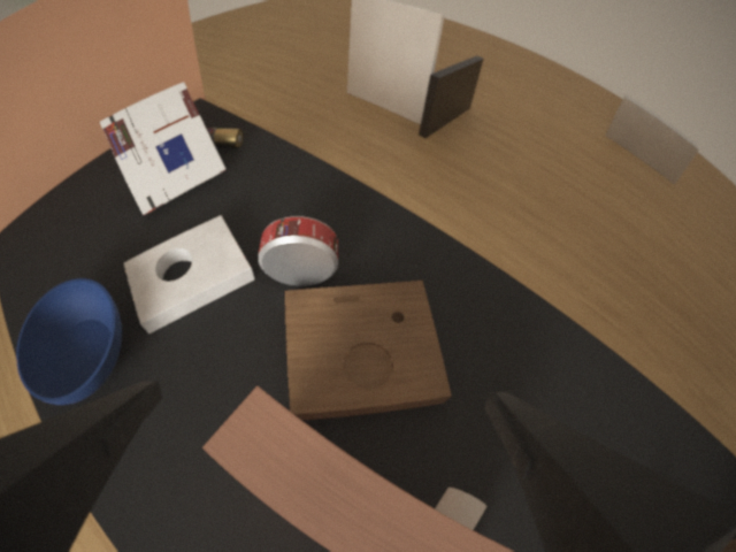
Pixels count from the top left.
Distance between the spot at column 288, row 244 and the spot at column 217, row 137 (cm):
32
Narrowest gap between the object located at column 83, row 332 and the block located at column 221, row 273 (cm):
2
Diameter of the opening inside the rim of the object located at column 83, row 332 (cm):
14
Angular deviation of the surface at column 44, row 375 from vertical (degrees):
41
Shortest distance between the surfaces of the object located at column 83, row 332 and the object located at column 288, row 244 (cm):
17
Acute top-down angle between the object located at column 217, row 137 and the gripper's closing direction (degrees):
8
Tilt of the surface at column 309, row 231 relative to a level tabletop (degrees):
19
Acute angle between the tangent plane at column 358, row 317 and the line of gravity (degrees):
90
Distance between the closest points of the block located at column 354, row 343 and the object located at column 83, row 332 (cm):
18
